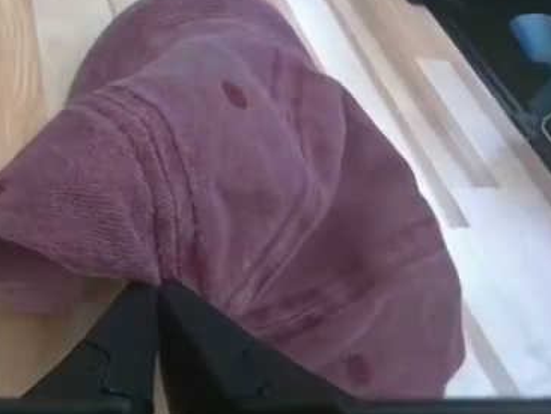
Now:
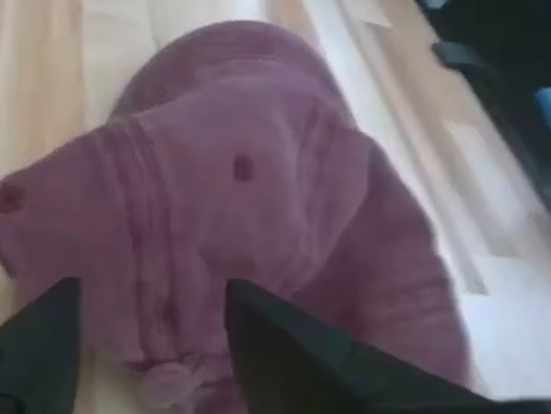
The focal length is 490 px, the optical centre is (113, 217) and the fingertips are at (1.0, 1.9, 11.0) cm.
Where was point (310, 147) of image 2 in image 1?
[282, 95]
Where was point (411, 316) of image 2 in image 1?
[412, 258]
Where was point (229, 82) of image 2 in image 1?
[191, 42]
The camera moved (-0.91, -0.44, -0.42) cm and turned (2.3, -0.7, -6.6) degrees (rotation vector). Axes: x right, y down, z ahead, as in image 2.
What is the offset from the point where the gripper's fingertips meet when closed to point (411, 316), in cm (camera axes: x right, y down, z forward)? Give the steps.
In image 1: (412, 258)
Lens distortion: small
Without the rotation = (412, 258) rotated by (-2.3, 0.7, 6.6) degrees = (414, 313)
Shift in x = 414 − 411 = 3 px, too small to triangulate
Depth ≈ 15.4 cm
Right of the camera ≈ 9.5 cm
Down from the camera ≈ 3.2 cm
From the fingertips = (right, down, depth) − fingertips = (9.5, 3.2, 15.4) − (1.0, 1.9, 11.0) = (8.5, 1.3, 4.4) cm
Between the fingers? no
